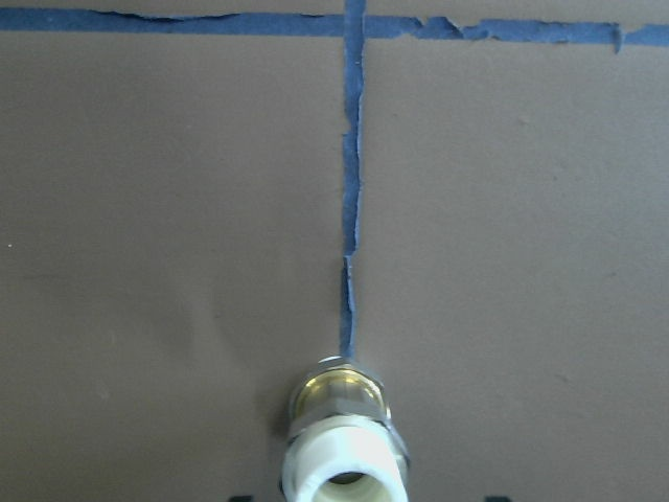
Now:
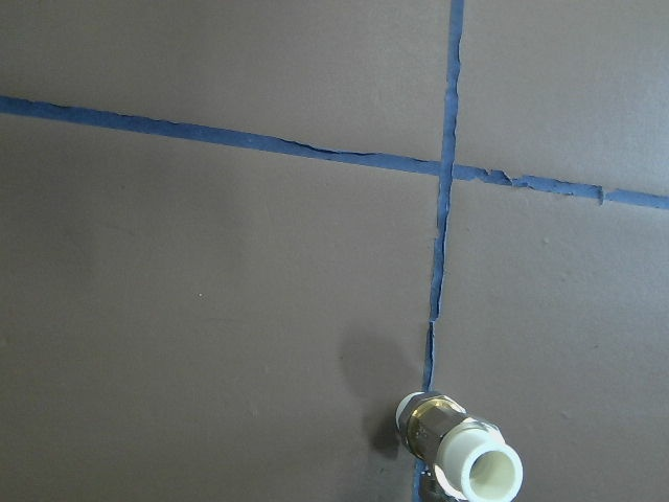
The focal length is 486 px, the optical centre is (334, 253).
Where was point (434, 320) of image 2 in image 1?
[349, 255]
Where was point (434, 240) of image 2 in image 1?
[341, 136]
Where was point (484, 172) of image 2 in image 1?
[416, 21]
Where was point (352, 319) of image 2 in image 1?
[228, 261]
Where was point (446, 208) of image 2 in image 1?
[358, 86]
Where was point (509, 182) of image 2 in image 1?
[458, 33]
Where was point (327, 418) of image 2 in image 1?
[207, 397]
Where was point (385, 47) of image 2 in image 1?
out of view
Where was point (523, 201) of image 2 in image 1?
[482, 61]
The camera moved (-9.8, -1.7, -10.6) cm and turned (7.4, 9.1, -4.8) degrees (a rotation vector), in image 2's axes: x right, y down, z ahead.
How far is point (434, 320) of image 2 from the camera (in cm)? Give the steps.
Same point in image 1: (349, 255)
Lens distortion: small
With the camera's turn undone = (349, 255) rotated by (-7.4, -9.1, 4.8) degrees = (268, 316)
Disparity in x = 268 − 434 = -166 px
Pixels from centre = 268 − 334 = -66 px
Depth = (focal length × move right − pixels from centre × move ahead) ÷ disparity = (486 × (-9.8) − (-66) × (-10.6)) ÷ (-166) = (-4762.8 − 699.6) ÷ (-166) = -5462.4 ÷ (-166) = 32.9 cm
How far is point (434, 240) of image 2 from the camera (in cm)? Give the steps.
Same point in image 1: (341, 136)
Lens distortion: small
With the camera's turn undone = (341, 136) rotated by (-7.4, -9.1, 4.8) degrees = (271, 198)
Disparity in x = 271 − 434 = -163 px
Pixels from centre = 271 − 334 = -63 px
Depth = (focal length × move right − pixels from centre × move ahead) ÷ disparity = (486 × (-9.8) − (-63) × (-10.6)) ÷ (-163) = (-4762.8 − 667.8) ÷ (-163) = -5430.6 ÷ (-163) = 33.3 cm
